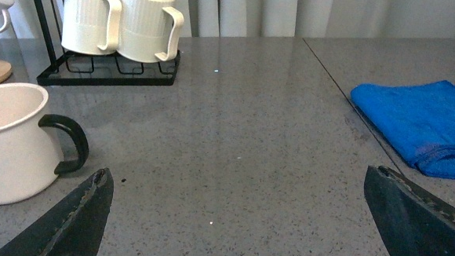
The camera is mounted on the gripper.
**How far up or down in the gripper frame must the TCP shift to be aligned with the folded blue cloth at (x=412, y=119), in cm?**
13.3 down

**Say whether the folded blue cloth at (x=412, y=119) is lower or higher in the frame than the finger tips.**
higher

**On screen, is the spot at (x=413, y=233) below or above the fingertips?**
below

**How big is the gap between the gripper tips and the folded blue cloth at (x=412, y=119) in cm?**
36.5

